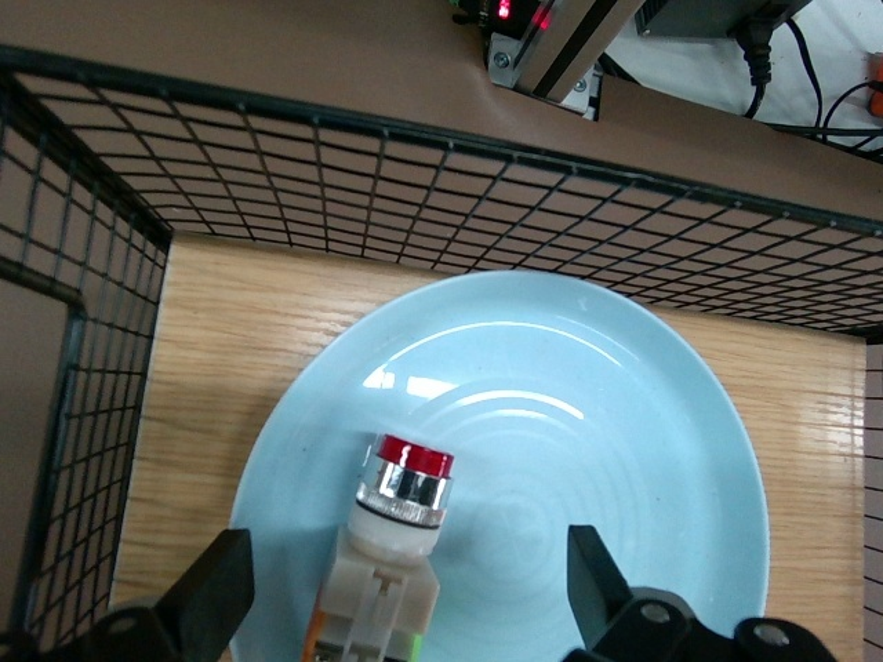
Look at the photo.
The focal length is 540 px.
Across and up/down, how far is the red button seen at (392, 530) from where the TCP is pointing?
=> 5 mm left; 7 mm up.
